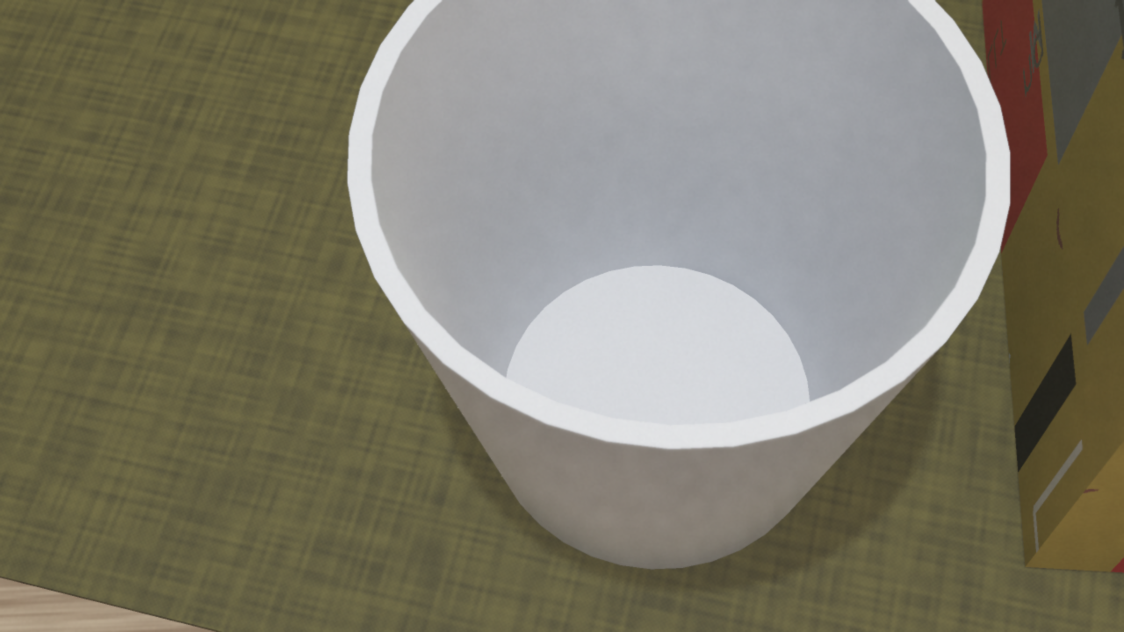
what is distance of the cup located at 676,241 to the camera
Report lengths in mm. 273
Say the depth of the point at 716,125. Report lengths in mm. 247
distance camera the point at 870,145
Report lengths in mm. 227
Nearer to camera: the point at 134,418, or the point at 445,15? point at 445,15
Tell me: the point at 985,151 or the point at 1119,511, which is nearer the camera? point at 985,151
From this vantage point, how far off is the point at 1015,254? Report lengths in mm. 271
